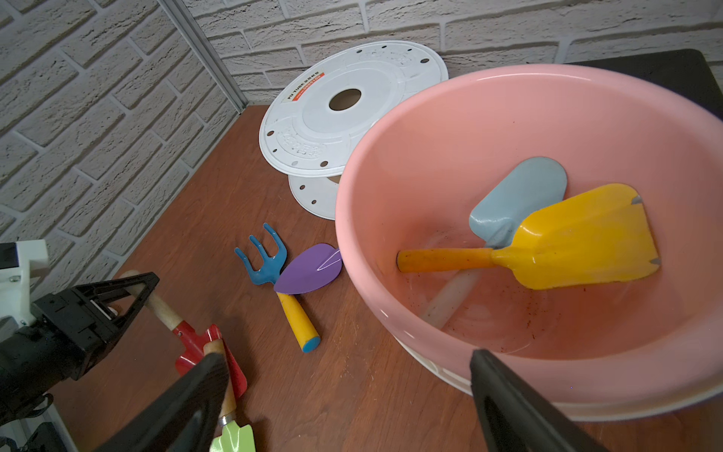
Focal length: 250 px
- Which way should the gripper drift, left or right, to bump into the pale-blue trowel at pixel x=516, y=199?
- Right
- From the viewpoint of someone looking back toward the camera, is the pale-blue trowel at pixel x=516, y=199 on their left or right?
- Left
